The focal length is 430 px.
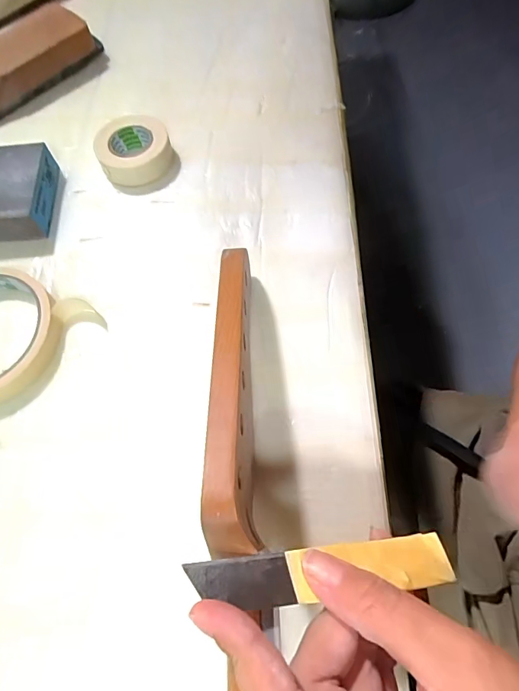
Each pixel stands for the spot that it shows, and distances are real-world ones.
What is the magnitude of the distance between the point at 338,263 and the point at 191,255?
0.103 meters

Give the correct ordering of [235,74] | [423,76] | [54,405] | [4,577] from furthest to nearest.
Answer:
[423,76]
[235,74]
[54,405]
[4,577]

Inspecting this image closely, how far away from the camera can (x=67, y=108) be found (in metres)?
0.371

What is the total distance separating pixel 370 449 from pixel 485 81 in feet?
5.312

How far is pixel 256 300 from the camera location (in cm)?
28.6

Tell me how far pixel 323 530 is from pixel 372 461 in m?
0.046

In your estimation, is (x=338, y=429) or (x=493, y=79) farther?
(x=493, y=79)

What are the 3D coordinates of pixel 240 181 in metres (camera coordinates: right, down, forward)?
(-0.015, -0.125, 0.326)

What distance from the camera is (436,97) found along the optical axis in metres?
1.371

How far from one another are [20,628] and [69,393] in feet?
0.401

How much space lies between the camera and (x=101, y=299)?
0.960ft

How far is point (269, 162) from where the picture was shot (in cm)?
33.3

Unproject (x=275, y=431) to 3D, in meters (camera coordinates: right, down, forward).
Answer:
(0.009, 0.050, 0.248)

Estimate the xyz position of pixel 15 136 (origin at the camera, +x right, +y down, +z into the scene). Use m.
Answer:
(-0.205, -0.176, 0.361)

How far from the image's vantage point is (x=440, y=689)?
0.126m

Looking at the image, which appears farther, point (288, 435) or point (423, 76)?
point (423, 76)

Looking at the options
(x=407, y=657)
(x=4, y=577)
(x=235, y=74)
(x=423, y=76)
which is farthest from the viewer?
(x=423, y=76)

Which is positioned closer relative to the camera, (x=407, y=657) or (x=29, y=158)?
(x=407, y=657)

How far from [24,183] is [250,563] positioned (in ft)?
0.963

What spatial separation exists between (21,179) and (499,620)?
49.0 cm

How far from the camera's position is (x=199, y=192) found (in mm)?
327

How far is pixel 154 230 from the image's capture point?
1.041 feet

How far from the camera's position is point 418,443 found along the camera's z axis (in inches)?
16.38
